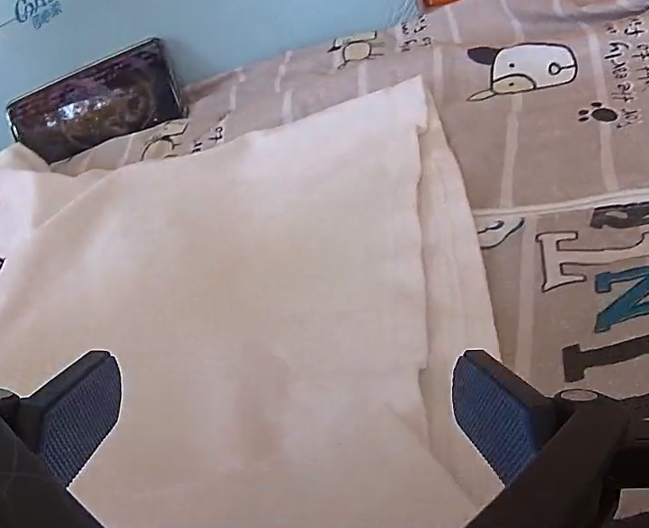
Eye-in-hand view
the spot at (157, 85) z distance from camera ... 21 inches
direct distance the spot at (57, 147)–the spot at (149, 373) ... 15 inches
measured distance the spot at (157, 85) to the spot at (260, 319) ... 14 inches
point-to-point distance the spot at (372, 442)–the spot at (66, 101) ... 18 inches
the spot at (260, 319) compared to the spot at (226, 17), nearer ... the spot at (260, 319)
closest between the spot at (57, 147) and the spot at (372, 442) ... the spot at (372, 442)
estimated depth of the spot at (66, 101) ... 21 inches
